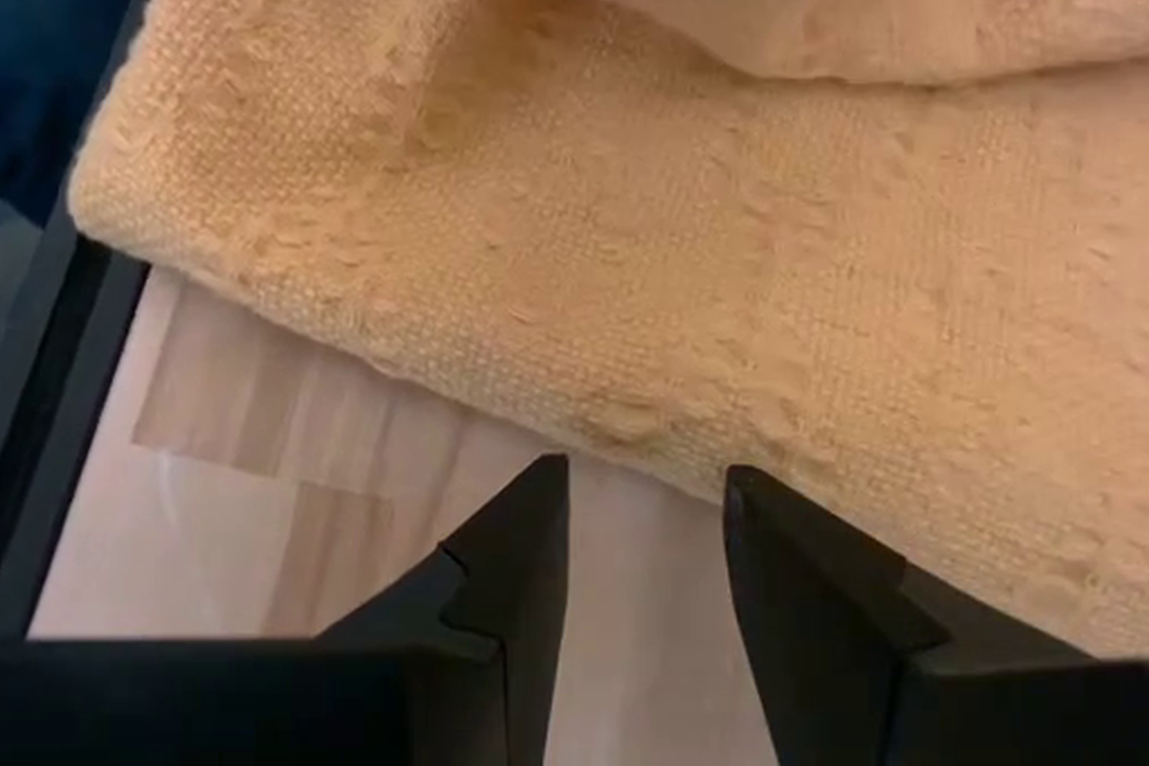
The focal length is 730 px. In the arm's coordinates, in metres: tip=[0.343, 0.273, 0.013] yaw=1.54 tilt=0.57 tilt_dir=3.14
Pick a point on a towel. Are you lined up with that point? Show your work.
Towel: at (762, 294)
Spot straight below the gripper: (643, 492)
Offset right in the image ≈ 0.020 m
Offset up in the image ≈ 0.034 m
Image right, in the arm's axes = (cos(yaw), sin(yaw)) = (cos(1.54), sin(1.54)) = (0.031, 1.000)
Image up, in the arm's axes = (-sin(yaw), cos(yaw)) = (-1.000, 0.031)
Move = offset right * image right + offset up * image up = 0.020 * (0.031, 1.000) + 0.034 * (-1.000, 0.031) = (-0.033, 0.021) m
New position = tip + move = (0.343, 0.273) + (-0.033, 0.021) = (0.310, 0.294) m
Length of the move = sqrt((-0.033)^2 + 0.021^2) = 0.039 m
Lined up (within 0.02 m)? 0.039 >= 0.02, so no
